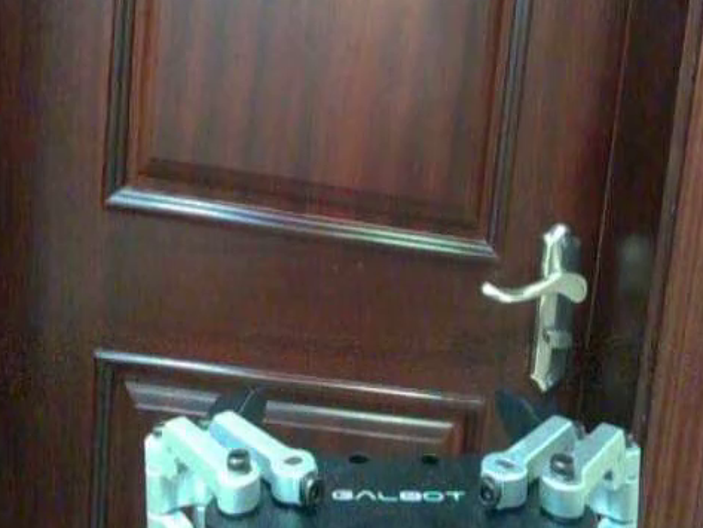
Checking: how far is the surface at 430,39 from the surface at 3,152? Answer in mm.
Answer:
Just about 456 mm.
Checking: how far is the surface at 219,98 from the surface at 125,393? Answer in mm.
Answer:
Just about 263 mm.
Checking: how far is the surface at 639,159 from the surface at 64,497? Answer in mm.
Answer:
Just about 676 mm.
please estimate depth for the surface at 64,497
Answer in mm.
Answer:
Depth: 547 mm.
